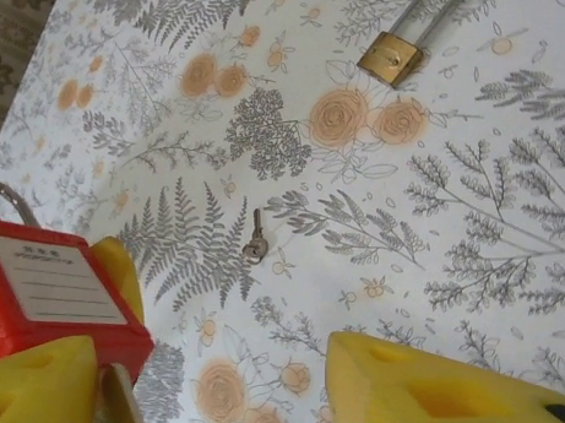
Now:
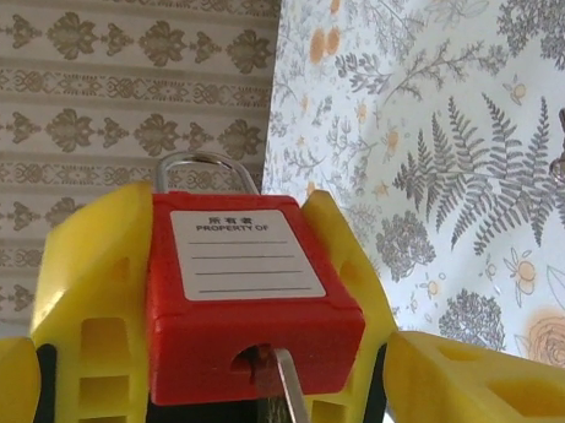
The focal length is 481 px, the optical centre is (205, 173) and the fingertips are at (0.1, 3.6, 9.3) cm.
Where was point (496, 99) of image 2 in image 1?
[214, 189]
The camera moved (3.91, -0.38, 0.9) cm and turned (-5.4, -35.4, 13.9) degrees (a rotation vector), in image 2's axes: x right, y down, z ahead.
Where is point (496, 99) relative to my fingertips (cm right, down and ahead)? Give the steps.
Same point in image 1: (214, 189)
Lens distortion: too large to triangulate
Estimated depth ≈ 28.3 cm
Right of the camera ≈ 17.4 cm
Down from the camera ≈ -4.4 cm
Offset = (right, down, depth) - fingertips = (17.4, -4.4, 28.3) - (0.1, 3.6, 9.3) = (17.3, -8.0, 19.0) cm
Between the fingers? no
